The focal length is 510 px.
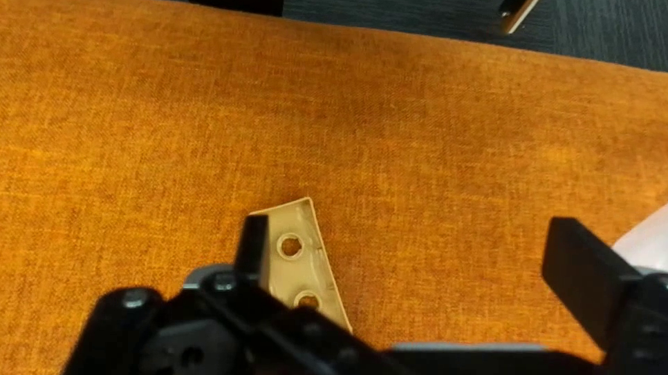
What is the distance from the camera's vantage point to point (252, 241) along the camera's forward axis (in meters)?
0.136

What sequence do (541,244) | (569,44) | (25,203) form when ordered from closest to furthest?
1. (25,203)
2. (541,244)
3. (569,44)

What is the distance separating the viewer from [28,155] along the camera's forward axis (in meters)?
0.310

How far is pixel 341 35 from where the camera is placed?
0.366 m

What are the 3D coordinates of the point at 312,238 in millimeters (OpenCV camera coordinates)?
(-14, 32, 316)

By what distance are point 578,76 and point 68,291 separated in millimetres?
386

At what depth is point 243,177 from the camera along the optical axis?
0.326 meters

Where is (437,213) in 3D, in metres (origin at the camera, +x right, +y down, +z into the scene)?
(0.069, 0.017, 0.342)

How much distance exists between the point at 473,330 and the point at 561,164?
0.446 ft

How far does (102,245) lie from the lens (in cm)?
30.4

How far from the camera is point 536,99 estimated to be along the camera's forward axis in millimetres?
380

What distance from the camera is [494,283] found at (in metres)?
0.339

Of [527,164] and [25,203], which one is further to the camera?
[527,164]

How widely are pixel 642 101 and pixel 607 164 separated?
6.7 centimetres

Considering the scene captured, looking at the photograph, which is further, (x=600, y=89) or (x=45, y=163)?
(x=600, y=89)

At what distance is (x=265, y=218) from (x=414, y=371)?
76 millimetres

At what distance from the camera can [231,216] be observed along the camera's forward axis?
320 millimetres

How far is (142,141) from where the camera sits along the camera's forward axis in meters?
0.322

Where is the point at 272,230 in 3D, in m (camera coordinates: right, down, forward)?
(-0.038, 0.026, 0.312)

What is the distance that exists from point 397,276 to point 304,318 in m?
0.239

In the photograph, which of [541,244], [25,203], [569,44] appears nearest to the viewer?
[25,203]

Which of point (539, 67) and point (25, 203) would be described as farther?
point (539, 67)

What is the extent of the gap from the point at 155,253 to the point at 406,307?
0.160 meters
